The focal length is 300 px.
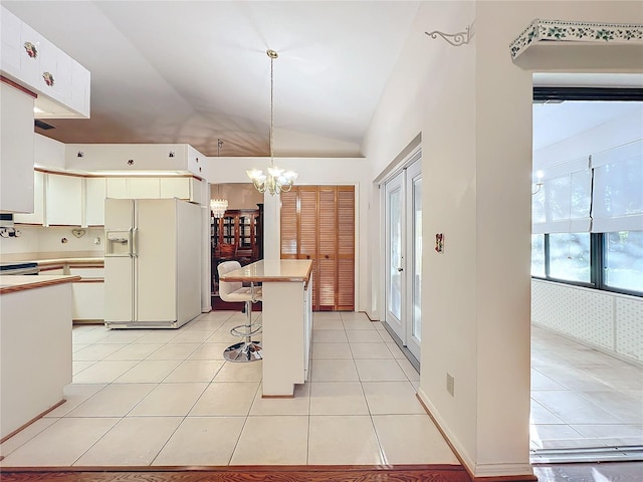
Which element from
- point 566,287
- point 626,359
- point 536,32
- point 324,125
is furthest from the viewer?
point 324,125

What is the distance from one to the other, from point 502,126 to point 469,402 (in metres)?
1.47

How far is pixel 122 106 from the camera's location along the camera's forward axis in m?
4.81

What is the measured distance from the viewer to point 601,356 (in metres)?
3.09

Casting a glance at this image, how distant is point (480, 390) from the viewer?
5.03 feet

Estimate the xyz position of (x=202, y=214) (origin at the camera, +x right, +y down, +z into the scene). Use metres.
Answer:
(-2.02, -0.45, 5.02)

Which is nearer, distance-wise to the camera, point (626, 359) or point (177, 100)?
point (626, 359)

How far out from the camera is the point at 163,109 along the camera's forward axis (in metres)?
5.12

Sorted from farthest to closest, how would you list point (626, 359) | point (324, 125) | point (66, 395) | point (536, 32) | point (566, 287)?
point (324, 125)
point (566, 287)
point (626, 359)
point (66, 395)
point (536, 32)

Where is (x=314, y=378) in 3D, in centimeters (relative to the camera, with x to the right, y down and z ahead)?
(-6, 125, 269)

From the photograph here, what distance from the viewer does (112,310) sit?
4.07 m

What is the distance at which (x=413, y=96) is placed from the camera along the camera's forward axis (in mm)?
2457

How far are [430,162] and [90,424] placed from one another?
2.98 m

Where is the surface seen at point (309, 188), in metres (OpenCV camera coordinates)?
(-0.19, -0.88, 4.92)

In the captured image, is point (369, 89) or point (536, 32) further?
point (369, 89)

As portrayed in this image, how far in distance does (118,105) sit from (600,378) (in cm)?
702

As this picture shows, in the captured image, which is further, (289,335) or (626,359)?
(626,359)

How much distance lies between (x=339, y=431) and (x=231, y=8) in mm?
3427

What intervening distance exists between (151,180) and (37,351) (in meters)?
3.05

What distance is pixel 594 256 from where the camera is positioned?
11.3 feet

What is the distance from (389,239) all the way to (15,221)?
4987mm

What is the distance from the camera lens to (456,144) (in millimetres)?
1726

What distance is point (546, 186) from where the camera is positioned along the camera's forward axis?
4.15 metres
